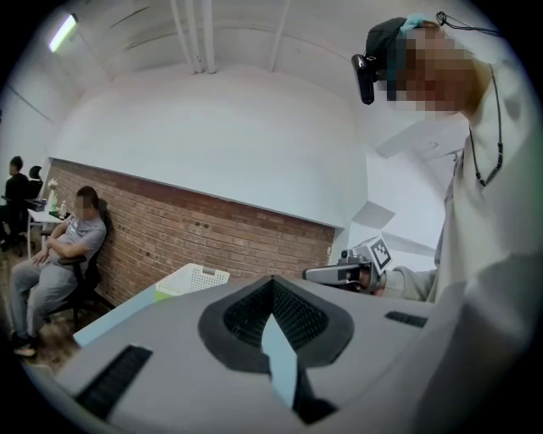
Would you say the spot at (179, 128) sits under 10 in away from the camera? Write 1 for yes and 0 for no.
0
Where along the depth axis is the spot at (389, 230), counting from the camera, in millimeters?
around 1021 mm
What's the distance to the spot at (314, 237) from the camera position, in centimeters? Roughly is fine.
around 106 cm
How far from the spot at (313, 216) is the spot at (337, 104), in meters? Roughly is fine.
around 1.44 m
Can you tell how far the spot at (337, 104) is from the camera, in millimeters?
around 1155 mm
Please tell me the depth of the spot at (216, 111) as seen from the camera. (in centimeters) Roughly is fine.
around 87 cm
